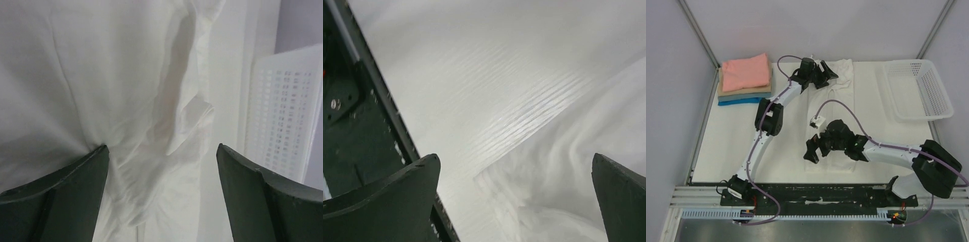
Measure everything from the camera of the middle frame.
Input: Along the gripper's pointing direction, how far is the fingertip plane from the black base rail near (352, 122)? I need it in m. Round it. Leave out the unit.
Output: 0.12
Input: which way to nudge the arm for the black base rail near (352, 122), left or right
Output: left
